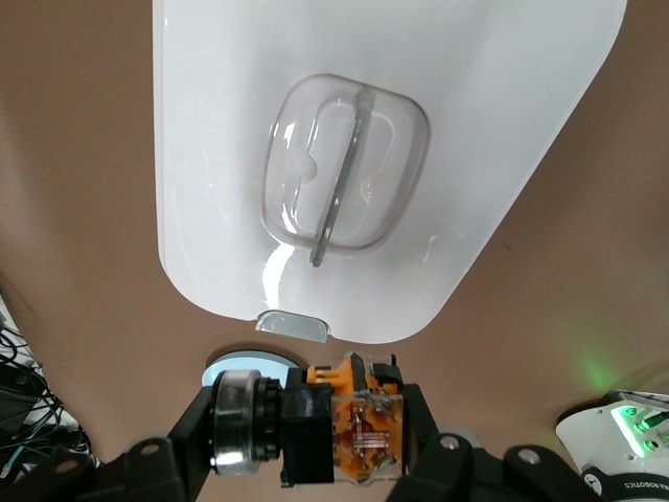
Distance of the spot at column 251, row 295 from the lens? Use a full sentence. The z-distance from the camera to the spot at column 251, row 295 is 33.9 cm.
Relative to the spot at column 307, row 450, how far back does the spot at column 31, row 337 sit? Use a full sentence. The distance from the camera to the spot at column 31, row 337 exceeds that to the spot at column 307, row 450 by 51.9 cm.
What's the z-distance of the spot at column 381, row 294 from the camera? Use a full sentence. Measured from the camera, the spot at column 381, row 294 is 33.4 cm away.
